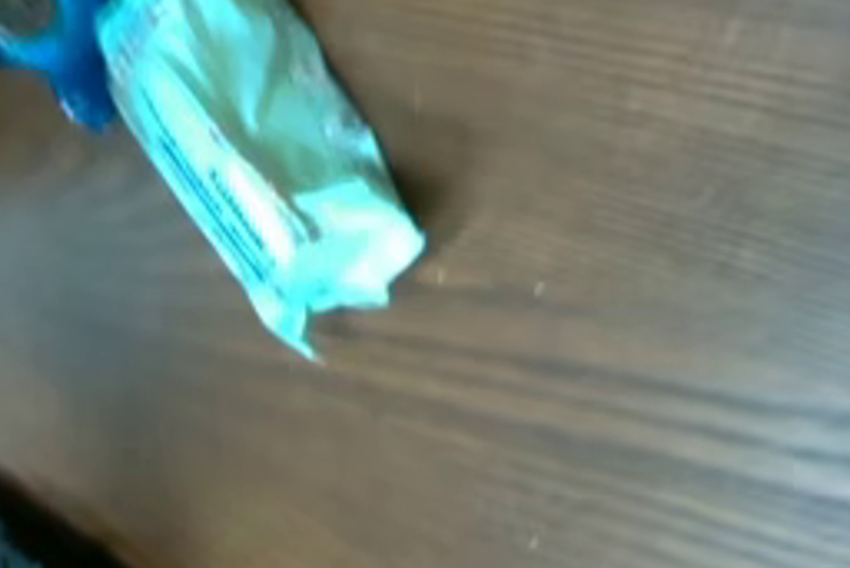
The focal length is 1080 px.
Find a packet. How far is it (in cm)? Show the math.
Pixel: (254, 137)
Edges: (166, 181), (327, 69)
Size in the image = √((327 - 166)² + (181 - 69)²) = 196 px
Actual size ≈ 5.6 cm
Depth = focal length · actual size / size in the image = 1080 · 5.6 / 196 = 30.9 cm
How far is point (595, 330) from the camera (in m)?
0.282
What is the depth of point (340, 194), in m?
0.290
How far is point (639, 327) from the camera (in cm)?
27.3
